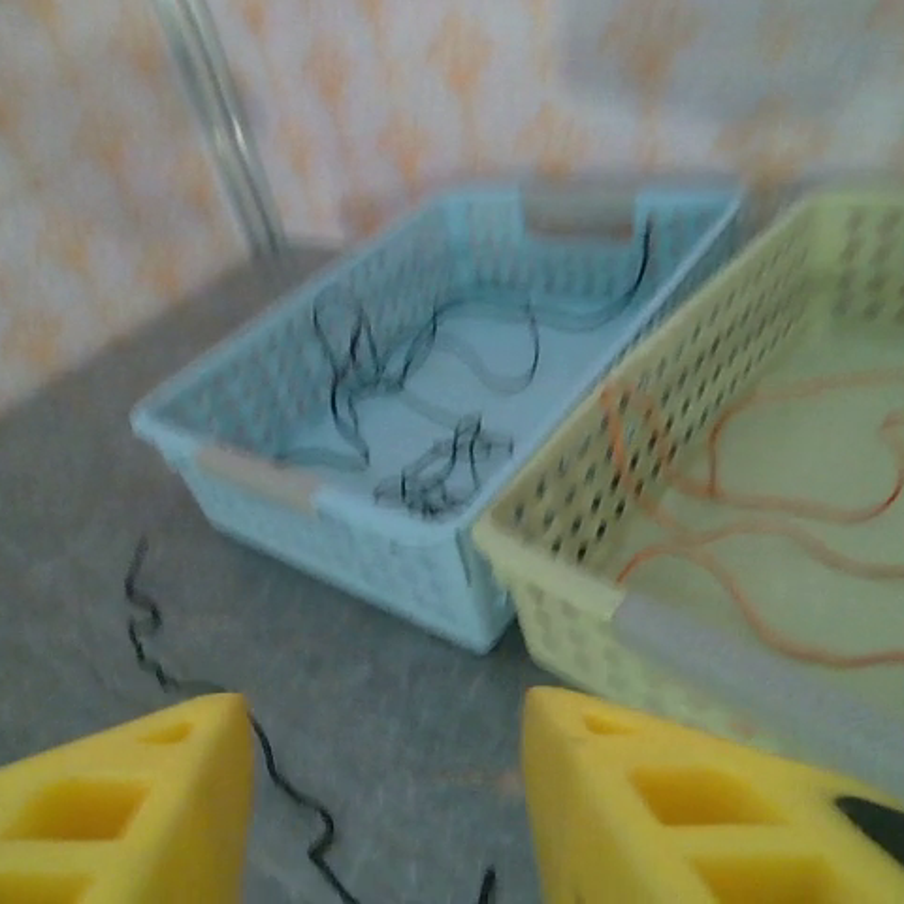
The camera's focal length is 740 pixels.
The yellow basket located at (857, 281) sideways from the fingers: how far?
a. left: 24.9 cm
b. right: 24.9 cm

b.

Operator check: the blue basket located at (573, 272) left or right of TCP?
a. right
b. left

a.

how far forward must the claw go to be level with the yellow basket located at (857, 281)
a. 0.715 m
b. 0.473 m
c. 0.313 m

c.

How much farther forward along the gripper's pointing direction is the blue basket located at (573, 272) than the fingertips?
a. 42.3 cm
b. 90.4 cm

a.

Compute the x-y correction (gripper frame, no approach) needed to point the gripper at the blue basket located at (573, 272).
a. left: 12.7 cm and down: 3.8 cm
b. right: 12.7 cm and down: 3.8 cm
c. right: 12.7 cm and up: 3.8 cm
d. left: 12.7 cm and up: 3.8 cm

b.

